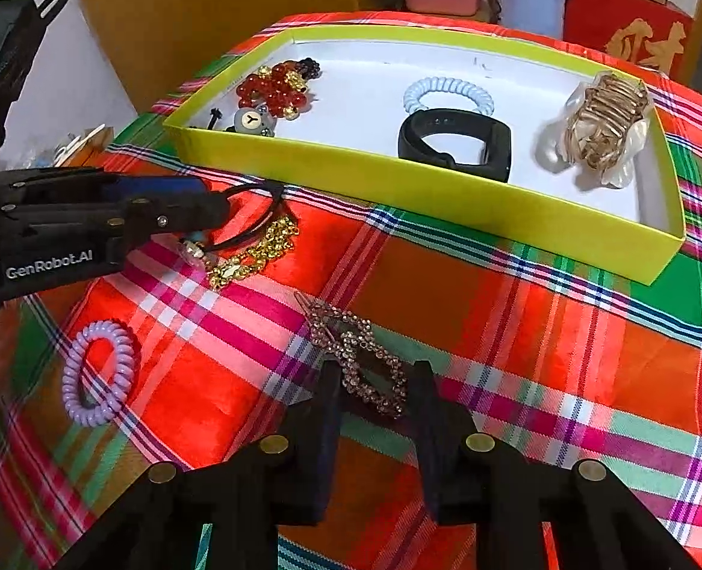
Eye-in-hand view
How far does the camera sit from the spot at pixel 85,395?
14.2 cm
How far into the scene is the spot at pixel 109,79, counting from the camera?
84.6 cm
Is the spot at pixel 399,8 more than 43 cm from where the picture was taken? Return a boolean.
true
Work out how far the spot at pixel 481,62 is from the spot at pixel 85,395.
31.4 cm
